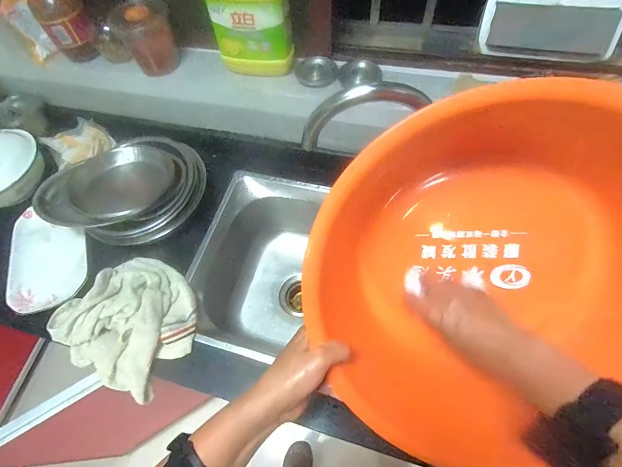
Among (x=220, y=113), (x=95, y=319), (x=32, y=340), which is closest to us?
(x=95, y=319)

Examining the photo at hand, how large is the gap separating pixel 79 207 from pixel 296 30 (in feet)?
1.877

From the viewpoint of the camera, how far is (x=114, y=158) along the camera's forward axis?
730 mm

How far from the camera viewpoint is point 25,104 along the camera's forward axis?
2.899ft

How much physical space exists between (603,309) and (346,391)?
28.6 centimetres

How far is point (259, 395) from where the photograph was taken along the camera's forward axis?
0.317 meters

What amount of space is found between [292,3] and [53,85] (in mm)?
721

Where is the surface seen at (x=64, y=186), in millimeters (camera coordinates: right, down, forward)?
(-511, -96, 698)

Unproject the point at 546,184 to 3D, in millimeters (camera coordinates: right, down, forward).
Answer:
(261, -55, 400)

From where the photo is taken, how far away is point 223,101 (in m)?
0.780

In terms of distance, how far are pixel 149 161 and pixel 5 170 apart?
0.389m

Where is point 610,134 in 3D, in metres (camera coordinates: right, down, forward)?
(0.264, -0.087, 0.320)

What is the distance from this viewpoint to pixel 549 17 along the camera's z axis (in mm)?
682

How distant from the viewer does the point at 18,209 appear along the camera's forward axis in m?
0.781

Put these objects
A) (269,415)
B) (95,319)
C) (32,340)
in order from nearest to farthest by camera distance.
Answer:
(269,415) → (95,319) → (32,340)

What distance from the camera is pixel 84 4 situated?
2.293 feet

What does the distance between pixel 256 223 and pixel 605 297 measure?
649 millimetres

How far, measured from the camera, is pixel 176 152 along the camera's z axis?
0.736 metres

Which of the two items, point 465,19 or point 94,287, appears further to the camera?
point 465,19

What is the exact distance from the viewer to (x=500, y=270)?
43.0 cm

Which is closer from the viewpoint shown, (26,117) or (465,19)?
(465,19)

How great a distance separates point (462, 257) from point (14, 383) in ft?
4.862

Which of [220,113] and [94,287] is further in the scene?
[220,113]
